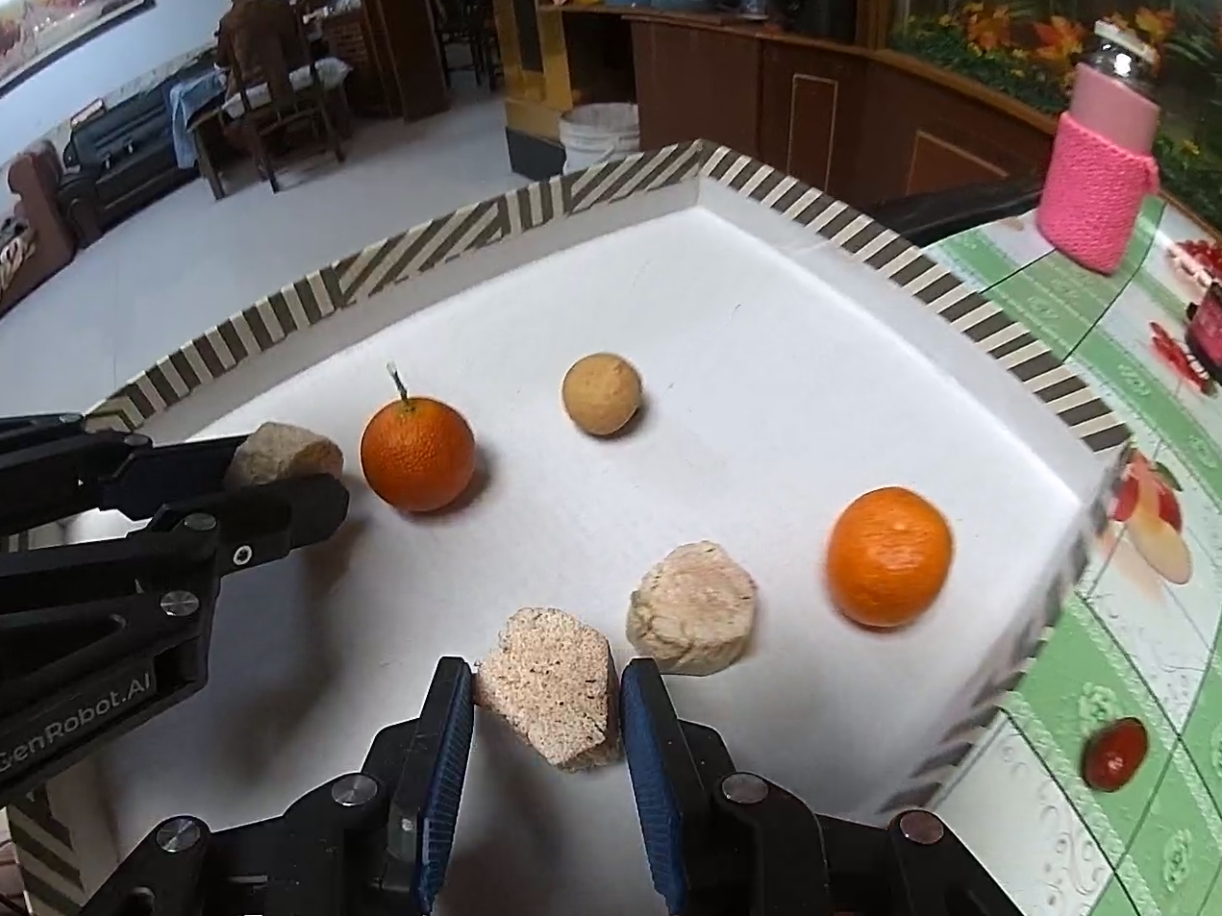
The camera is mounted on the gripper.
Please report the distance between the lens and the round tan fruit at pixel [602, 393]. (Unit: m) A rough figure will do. ~0.16 m.
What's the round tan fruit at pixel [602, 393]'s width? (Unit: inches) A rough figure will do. ~1 in.
